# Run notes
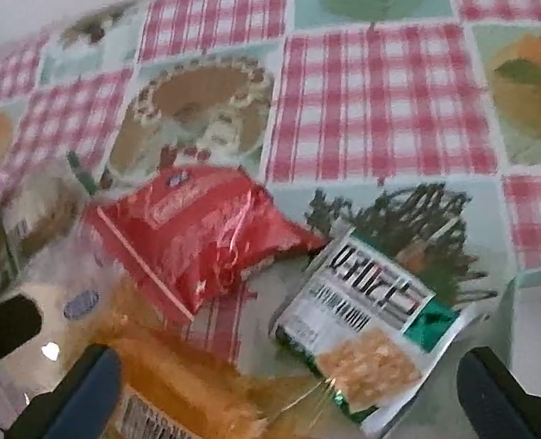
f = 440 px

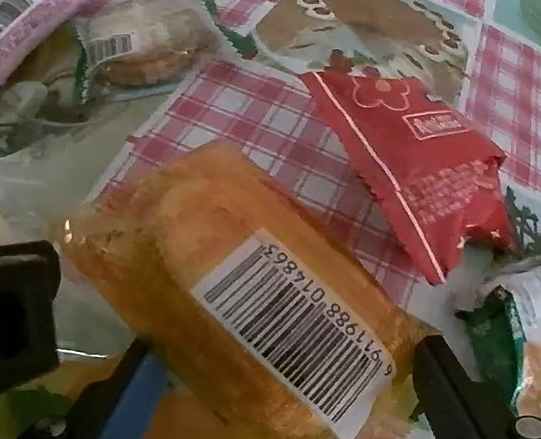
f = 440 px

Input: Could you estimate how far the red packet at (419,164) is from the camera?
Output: around 5 in
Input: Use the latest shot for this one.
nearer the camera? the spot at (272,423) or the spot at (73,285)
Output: the spot at (272,423)
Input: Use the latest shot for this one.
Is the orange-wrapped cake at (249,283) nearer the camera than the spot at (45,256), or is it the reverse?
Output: the spot at (45,256)
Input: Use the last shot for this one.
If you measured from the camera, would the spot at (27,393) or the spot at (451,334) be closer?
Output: the spot at (27,393)
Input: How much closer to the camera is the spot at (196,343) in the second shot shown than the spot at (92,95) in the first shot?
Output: 9 in
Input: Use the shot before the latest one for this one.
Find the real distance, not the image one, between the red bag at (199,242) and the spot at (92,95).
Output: around 9 in
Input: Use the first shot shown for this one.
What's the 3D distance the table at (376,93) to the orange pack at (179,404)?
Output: around 8 in
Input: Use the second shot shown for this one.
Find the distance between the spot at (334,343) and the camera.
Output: around 4 in
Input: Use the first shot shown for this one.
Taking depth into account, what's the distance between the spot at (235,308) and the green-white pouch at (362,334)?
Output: around 3 in
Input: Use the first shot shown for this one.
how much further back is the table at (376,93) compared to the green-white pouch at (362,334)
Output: around 4 in
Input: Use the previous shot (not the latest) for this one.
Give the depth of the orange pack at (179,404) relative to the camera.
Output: around 5 in
